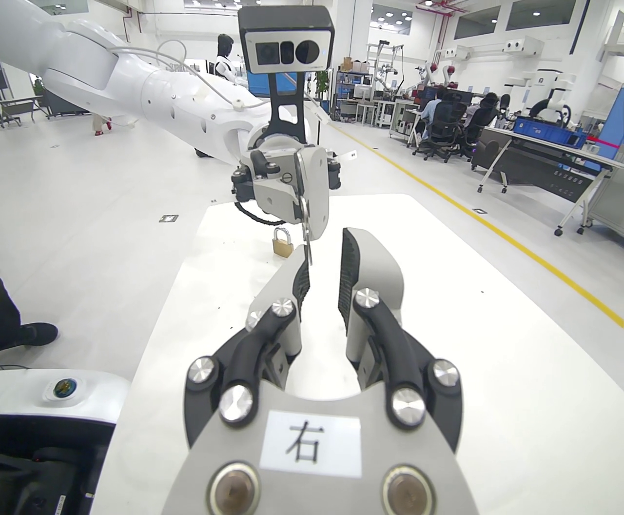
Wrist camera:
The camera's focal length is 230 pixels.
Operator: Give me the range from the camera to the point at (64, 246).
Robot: about 1.44 m
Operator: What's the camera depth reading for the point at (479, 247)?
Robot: about 1.85 m
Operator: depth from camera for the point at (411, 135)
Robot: about 4.70 m
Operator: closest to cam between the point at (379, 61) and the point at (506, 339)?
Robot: the point at (506, 339)
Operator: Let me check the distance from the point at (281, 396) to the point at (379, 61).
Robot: about 7.45 m
